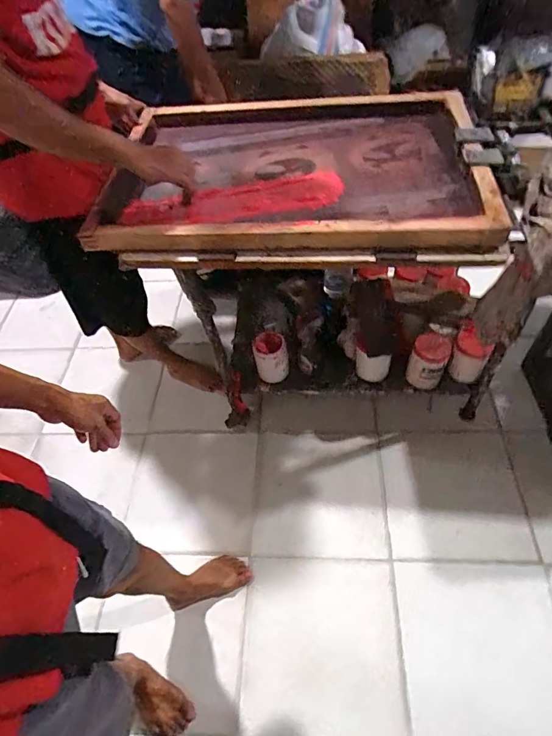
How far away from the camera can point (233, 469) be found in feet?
4.627

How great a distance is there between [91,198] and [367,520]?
1.131 metres

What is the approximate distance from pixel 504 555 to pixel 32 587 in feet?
3.946

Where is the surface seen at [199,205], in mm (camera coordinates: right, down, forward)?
(-182, -386, 1017)

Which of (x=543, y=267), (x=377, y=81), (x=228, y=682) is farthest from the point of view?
(x=377, y=81)

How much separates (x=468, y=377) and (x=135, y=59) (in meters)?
1.770

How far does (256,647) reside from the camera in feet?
3.600

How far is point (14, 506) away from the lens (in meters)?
0.435

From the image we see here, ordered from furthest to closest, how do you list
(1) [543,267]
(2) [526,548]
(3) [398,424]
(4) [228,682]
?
(3) [398,424] → (2) [526,548] → (4) [228,682] → (1) [543,267]

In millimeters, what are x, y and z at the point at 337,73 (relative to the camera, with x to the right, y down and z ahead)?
(301, -1433, 2083)

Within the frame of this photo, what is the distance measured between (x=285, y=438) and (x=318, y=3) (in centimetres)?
213.9

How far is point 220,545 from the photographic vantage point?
4.150 feet

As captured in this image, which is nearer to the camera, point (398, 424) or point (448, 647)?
point (448, 647)

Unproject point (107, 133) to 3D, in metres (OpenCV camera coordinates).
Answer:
(-0.316, -0.439, 0.803)

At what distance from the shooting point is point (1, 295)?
206.9 cm

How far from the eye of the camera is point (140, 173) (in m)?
0.857

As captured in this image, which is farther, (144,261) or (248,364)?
(248,364)

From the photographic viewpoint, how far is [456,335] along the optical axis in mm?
1267

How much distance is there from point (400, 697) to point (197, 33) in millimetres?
2250

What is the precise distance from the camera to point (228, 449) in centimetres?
145.4

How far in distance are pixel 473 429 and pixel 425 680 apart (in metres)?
0.734

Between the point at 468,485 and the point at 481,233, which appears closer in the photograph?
the point at 481,233

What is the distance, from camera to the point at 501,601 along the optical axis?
3.701ft
